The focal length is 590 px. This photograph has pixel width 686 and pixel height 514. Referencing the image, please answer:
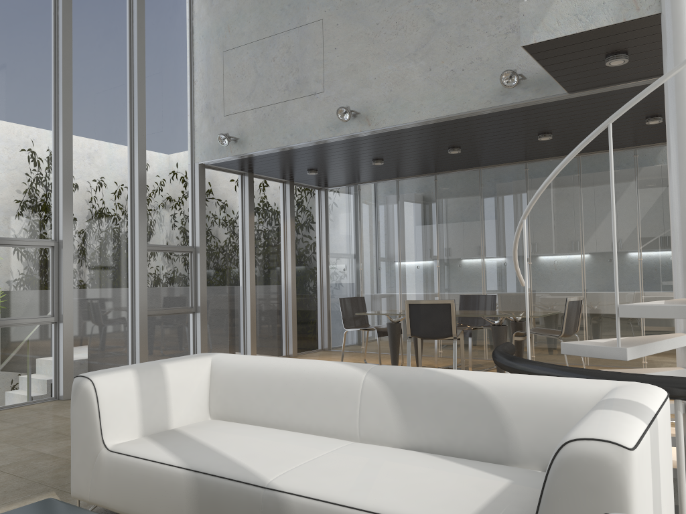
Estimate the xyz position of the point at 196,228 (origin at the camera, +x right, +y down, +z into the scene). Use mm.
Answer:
(-1871, -364, 7592)

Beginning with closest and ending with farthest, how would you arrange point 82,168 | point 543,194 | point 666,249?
point 82,168
point 666,249
point 543,194

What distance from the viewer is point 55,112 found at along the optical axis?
20.2ft

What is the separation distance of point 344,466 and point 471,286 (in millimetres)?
6292

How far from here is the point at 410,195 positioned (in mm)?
8988

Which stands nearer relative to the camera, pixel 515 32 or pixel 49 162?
pixel 515 32

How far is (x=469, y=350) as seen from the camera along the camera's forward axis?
7094mm

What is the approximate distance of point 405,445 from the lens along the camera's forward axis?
2.69 meters

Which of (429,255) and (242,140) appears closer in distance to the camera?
(242,140)

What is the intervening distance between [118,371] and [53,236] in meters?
3.60

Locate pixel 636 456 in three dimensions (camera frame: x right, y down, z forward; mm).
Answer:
(787, 534, 1591)

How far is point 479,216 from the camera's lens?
838cm

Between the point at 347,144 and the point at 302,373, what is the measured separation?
4.12 m

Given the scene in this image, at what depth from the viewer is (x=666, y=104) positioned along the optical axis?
138 inches

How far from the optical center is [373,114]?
20.1 ft

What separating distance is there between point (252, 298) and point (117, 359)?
2165mm

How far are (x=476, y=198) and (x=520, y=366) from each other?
553cm

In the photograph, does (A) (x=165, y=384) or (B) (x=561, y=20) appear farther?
(B) (x=561, y=20)

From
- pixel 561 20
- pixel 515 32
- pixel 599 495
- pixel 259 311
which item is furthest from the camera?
pixel 259 311

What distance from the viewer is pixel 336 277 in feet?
31.9

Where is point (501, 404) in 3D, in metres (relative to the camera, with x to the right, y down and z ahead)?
(0.66, 0.61, 2.47)

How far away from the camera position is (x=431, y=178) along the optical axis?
876 centimetres

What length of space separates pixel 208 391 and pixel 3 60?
4339mm
